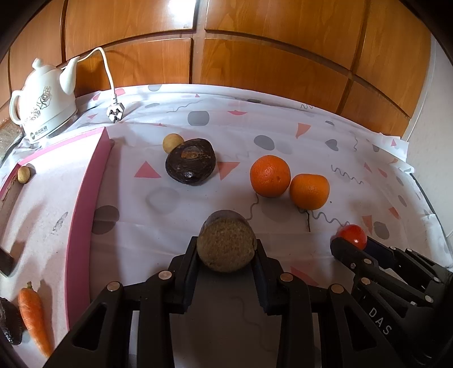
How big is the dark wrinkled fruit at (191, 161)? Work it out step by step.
Actual size ≈ 4.7 cm
Edges: (172, 178), (211, 145)
Size in pixels = √((211 - 172)² + (178 - 145)²) = 51 px
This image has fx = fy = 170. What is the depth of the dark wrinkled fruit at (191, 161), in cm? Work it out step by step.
Depth = focal length · actual size / size in pixels = 170 · 4.7 / 51 = 15.7 cm
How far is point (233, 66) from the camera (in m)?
0.302
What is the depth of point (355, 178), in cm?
21.9
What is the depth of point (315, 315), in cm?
8.5
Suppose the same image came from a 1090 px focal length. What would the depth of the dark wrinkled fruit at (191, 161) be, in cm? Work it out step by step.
Depth = focal length · actual size / size in pixels = 1090 · 4.7 / 51 = 100.5 cm
